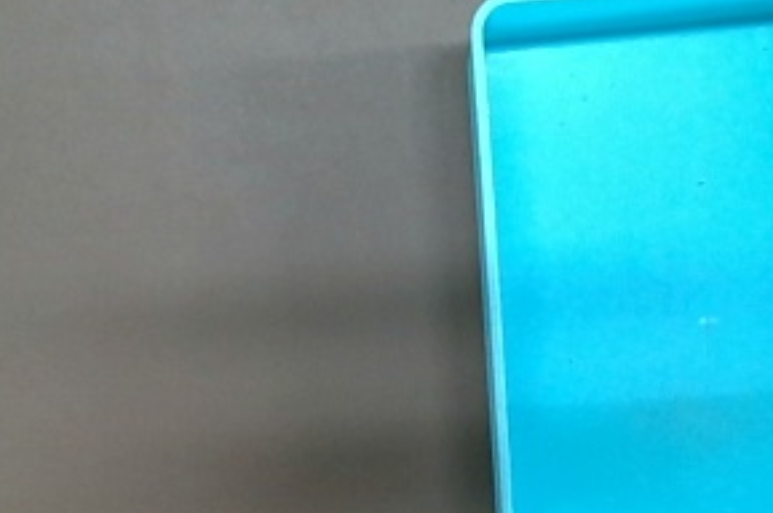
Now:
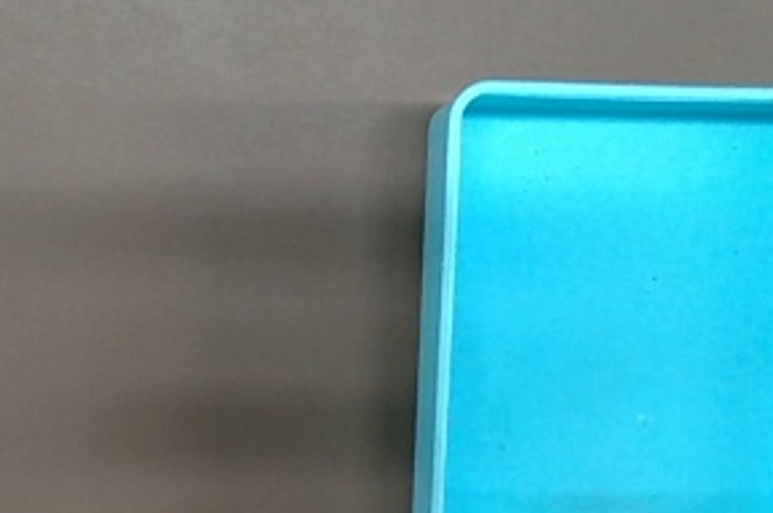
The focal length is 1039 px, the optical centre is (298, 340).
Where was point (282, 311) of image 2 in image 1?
[348, 249]
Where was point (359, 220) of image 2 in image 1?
[411, 157]
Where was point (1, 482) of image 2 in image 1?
[107, 432]
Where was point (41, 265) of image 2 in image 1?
[127, 228]
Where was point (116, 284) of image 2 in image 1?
[195, 239]
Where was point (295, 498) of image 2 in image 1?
[378, 426]
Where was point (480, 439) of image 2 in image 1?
[548, 355]
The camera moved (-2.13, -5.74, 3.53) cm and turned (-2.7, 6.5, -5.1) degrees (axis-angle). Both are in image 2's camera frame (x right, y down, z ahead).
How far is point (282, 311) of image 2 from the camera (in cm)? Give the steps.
Same point in image 1: (348, 249)
Lens distortion: small
Corrected for the turn = (348, 249) rotated by (2.7, -6.5, 5.1) degrees = (240, 199)
Parallax in y = 199 - 311 = -112 px
Pixels from centre = 199 - 340 = -141 px
Depth = (focal length × move down - pixels from centre × move ahead) / parallax = (1039 × (-5.74) - (-141) × 3.53) / (-112) = (-5963.86 - (-497.73)) / (-112) = -5466.13 / (-112) = 48.8 cm
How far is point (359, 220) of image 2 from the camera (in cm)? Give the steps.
Same point in image 1: (411, 157)
Lens distortion: small
Corrected for the turn = (411, 157) rotated by (2.7, -6.5, 5.1) degrees = (311, 113)
Parallax in y = 113 - 220 = -107 px
Pixels from centre = 113 - 340 = -227 px
Depth = (focal length × move down - pixels from centre × move ahead) / parallax = (1039 × (-5.74) - (-227) × 3.53) / (-107) = (-5963.86 - (-801.31)) / (-107) = -5162.55 / (-107) = 48.2 cm
